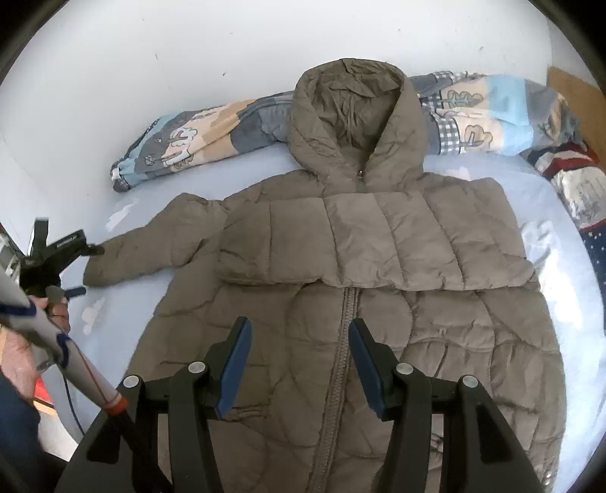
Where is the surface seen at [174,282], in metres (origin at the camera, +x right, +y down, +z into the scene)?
(-0.178, 0.028, 0.297)

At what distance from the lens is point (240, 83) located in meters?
0.84

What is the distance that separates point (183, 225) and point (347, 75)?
0.43m

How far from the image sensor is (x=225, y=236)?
263 millimetres

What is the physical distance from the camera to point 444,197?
28.6 centimetres

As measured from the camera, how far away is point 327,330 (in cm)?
21.3

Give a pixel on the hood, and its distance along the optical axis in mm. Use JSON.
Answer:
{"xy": [356, 125], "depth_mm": 399}

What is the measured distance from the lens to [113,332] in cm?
30.6

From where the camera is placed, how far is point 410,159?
0.35 meters

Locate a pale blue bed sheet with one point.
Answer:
[561,266]

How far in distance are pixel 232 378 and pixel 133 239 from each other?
0.49 m

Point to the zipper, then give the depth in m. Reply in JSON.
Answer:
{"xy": [341, 353], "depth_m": 0.198}

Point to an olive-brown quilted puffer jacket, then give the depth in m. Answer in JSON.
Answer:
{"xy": [364, 273], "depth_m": 0.232}

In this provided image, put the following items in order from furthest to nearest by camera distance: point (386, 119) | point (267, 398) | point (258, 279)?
point (386, 119), point (258, 279), point (267, 398)

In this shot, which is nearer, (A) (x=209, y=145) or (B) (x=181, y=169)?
(A) (x=209, y=145)

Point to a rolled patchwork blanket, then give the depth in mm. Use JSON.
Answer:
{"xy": [212, 140], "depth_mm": 600}

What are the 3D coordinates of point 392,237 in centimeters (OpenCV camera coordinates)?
(10.8, -2.9, 25.5)

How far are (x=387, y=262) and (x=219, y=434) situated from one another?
24.3cm

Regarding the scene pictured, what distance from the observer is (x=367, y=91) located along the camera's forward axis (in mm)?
355

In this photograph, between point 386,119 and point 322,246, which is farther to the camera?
point 386,119

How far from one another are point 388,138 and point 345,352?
1.160 feet

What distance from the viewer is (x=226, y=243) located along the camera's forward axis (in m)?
0.25
